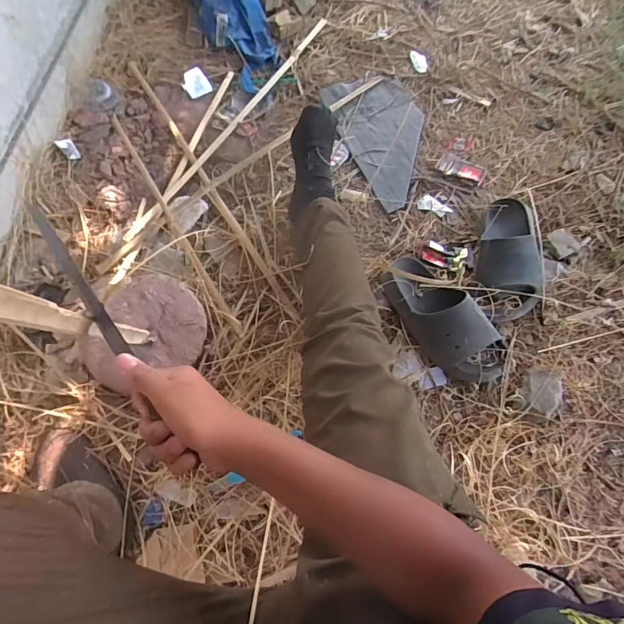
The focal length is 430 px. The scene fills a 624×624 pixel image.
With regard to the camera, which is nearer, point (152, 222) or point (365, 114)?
point (152, 222)

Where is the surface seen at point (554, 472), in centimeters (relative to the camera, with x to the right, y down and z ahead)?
(40.7, 27.0, 69.0)

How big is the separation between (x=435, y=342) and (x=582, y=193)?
0.464m

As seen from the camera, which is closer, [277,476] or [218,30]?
[277,476]

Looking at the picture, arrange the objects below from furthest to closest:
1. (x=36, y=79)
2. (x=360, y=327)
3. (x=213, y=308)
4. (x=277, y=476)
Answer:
(x=36, y=79)
(x=213, y=308)
(x=360, y=327)
(x=277, y=476)

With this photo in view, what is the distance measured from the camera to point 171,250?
35.71 inches

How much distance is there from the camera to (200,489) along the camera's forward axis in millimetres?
720

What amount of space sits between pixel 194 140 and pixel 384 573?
982mm

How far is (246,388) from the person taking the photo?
2.558ft

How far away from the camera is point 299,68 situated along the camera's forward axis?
3.653 feet

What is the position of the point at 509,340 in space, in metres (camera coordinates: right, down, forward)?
(0.365, 0.055, 0.780)

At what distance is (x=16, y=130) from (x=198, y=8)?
1.766 feet

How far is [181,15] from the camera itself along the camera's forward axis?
1176mm

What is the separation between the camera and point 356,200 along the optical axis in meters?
0.953

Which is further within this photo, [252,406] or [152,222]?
[152,222]

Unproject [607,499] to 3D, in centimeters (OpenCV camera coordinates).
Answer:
(48.3, 30.6, 66.6)

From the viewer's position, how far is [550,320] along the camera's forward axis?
80.1 centimetres

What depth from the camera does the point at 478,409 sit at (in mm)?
756

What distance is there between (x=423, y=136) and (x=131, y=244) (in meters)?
0.694

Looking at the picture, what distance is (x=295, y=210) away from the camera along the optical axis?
0.905 metres

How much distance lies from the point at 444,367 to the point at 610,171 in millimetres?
567

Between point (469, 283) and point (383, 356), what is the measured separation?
13.82 inches

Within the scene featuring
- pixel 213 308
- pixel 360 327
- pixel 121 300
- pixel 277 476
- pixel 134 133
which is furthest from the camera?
pixel 134 133
